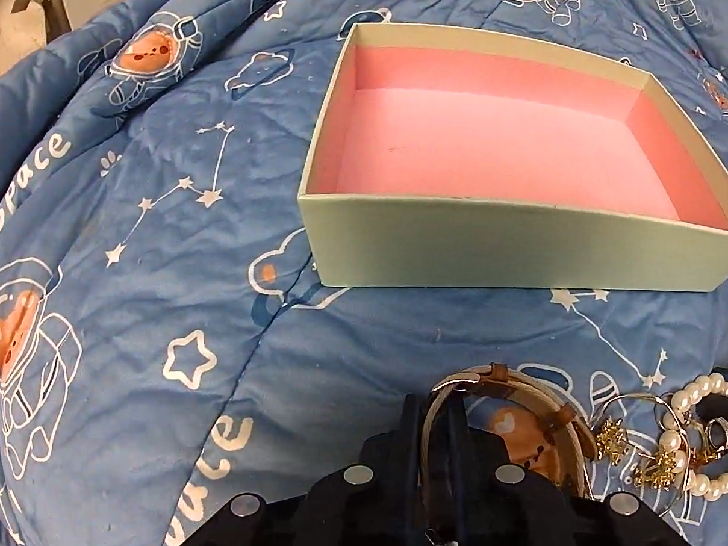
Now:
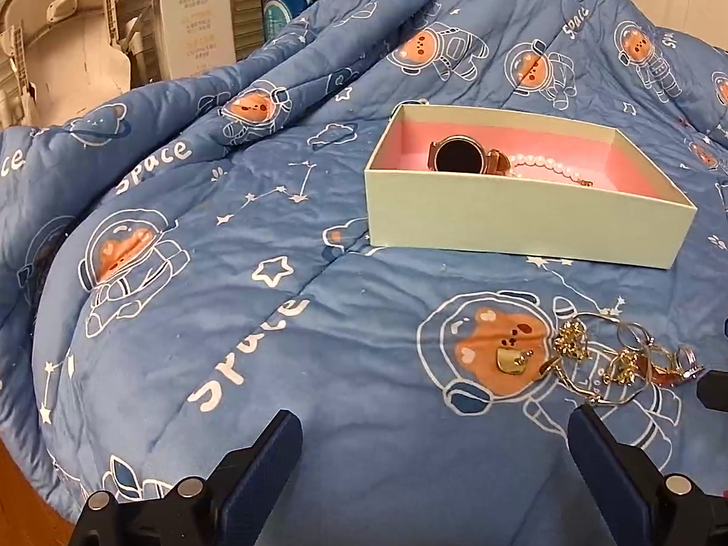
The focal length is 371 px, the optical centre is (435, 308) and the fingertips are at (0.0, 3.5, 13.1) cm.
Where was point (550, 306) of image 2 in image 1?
[586, 390]
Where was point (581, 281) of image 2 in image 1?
[618, 326]
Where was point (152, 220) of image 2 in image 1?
[32, 275]
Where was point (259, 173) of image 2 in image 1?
[158, 155]
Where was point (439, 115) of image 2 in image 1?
[407, 37]
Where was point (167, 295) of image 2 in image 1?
[70, 422]
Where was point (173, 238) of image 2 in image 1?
[57, 306]
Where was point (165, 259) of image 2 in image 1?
[56, 348]
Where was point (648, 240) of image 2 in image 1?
[703, 268]
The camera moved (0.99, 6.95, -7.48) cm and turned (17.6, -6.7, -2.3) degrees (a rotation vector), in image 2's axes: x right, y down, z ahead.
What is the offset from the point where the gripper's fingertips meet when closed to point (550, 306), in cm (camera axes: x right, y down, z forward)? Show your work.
Same point in image 1: (586, 390)
Lens distortion: small
Without the rotation = (586, 390) rotated by (-17.6, 6.7, 2.3) degrees = (658, 542)
Shift in y = 542 - 306 = 236 px
Pixels from centre = 542 - 308 = 234 px
Depth = (focal length * move down - pixels from centre * move ahead) / shift = (371 * 6.95 - 234 * (-7.48)) / 236 = (2578.45 - (-1750.32)) / 236 = 4328.77 / 236 = 18.3 cm
Right of the camera = (x - centre x) * depth / focal length = (550 - 435) * 18.3 / 371 = 5.7 cm
Down from the camera = (y - centre y) * depth / focal length = (306 - 308) * 18.3 / 371 = -0.1 cm
From the fingertips = (right, down, depth) - fingertips = (5.7, -0.1, 18.3) - (0.0, 3.5, 13.1) = (5.7, -3.6, 5.2) cm
Between the fingers? no
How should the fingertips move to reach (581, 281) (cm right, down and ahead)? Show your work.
Same point in image 1: (618, 326)
Lens distortion: large, but it has little effect on this depth
Without the rotation = (618, 326) rotated by (-17.6, 6.7, 2.3) degrees = (688, 461)
Shift in y = 461 - 281 = 180 px
Pixels from centre = 461 - 308 = 153 px
Depth = (focal length * move down - pixels from centre * move ahead) / shift = (371 * 6.95 - 153 * (-7.48)) / 180 = (2578.45 - (-1144.44)) / 180 = 3722.89 / 180 = 20.7 cm
Right of the camera ≈ 8.6 cm
Down from the camera ≈ -1.6 cm
From the fingertips = (right, down, depth) - fingertips = (8.6, -1.6, 20.7) - (0.0, 3.5, 13.1) = (8.6, -5.1, 7.6) cm
Between the fingers? no
